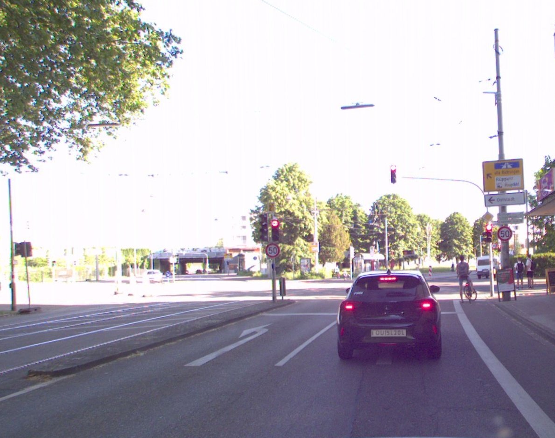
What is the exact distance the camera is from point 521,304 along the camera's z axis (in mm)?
12953

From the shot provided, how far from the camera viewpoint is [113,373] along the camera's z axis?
7313 millimetres

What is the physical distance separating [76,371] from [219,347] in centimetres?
235

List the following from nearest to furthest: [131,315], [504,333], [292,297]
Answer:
[504,333]
[131,315]
[292,297]

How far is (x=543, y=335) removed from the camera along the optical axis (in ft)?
26.0

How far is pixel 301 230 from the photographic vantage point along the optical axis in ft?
203

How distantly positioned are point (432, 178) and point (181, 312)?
38.8 ft

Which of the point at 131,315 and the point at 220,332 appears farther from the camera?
the point at 131,315

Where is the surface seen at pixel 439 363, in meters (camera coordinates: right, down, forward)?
(2.46, 2.17, 6.41)

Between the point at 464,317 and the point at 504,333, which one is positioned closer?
the point at 504,333

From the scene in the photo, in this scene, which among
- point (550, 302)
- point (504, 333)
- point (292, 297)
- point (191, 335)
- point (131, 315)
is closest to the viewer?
point (504, 333)

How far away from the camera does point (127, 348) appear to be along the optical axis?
879 cm

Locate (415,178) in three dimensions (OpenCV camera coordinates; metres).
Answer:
(6.37, -1.91, 20.29)

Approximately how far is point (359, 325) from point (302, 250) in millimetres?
56726

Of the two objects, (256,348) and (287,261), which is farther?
(287,261)

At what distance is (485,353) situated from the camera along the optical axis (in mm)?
6788

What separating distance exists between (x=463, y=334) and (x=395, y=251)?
66090 millimetres

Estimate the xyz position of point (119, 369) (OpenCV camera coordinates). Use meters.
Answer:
(-2.28, 2.29, 7.60)

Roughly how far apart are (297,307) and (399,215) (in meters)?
60.4

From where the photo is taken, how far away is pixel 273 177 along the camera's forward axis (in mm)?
65026

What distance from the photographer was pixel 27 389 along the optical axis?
21.7ft

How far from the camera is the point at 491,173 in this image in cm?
1625

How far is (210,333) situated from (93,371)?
3.62m
